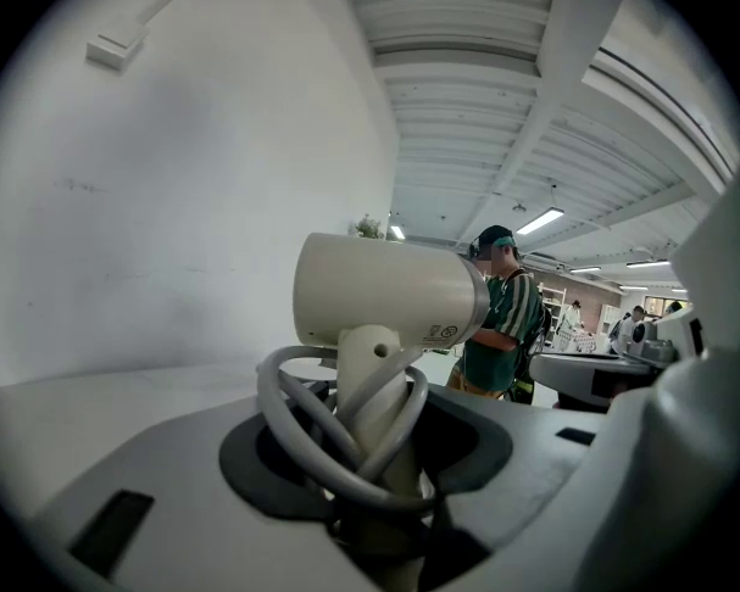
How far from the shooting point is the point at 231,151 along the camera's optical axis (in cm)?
31.6

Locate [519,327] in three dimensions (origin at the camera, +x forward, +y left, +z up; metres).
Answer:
(0.648, -0.631, -0.132)

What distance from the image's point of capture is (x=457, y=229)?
4.747 metres

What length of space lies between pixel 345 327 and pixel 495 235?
1006 mm

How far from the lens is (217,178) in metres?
0.313

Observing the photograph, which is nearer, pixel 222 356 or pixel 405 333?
pixel 405 333

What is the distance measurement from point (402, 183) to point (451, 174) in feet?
2.761

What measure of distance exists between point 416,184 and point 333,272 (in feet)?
11.164

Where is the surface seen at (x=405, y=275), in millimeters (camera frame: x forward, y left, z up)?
(109, -21, 12)

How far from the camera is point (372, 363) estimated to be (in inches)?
3.89

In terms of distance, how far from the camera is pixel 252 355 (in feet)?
1.748

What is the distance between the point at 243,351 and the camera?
0.493m

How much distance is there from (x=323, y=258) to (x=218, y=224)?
44.8 centimetres

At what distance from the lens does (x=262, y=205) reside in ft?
1.522

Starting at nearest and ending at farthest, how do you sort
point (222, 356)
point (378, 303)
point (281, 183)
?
point (378, 303), point (222, 356), point (281, 183)

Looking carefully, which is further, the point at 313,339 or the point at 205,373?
the point at 205,373

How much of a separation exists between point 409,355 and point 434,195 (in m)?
3.767

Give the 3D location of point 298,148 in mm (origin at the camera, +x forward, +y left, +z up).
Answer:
(515, 250, 520)

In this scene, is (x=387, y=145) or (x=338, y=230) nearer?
(x=338, y=230)

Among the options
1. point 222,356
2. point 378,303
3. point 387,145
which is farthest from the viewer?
point 387,145

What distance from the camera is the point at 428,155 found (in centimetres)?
202.4

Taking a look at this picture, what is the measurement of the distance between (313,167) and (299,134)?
0.141m

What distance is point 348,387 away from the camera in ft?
0.312
